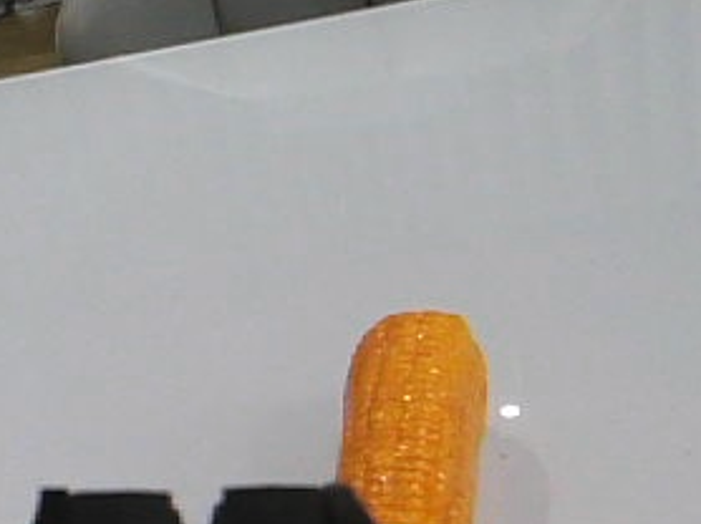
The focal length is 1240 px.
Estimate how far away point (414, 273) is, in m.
0.526
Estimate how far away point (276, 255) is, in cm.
56.8
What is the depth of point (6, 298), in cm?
59.1
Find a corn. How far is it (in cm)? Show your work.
Position in the image: (419, 376)
Edges: (340, 449), (475, 463)
Span in pixels = sqrt((475 - 340)^2 + (463 - 449)^2) = 136 px
True span: about 3.9 cm
Distance = focal length * true span / span in pixels = 1240 * 3.9 / 136 = 35.6 cm
